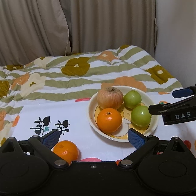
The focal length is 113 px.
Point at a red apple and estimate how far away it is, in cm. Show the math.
Location: (109, 97)
Endpoints: (96, 97), (123, 98)
Apparent size = √((123 - 96)² + (98 - 97)²) = 27 px
Real size ≈ 7.1 cm
Depth = focal length · real size / apparent size = 113 · 7.1 / 27 = 29.7 cm
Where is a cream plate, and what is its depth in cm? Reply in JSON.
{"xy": [90, 114], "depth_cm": 29.6}
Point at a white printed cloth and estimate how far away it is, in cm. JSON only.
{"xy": [68, 114], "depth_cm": 33.9}
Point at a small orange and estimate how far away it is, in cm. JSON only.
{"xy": [66, 151], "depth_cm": 21.3}
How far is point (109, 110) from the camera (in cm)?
26.1
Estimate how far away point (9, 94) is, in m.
0.781
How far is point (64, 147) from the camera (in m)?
0.218
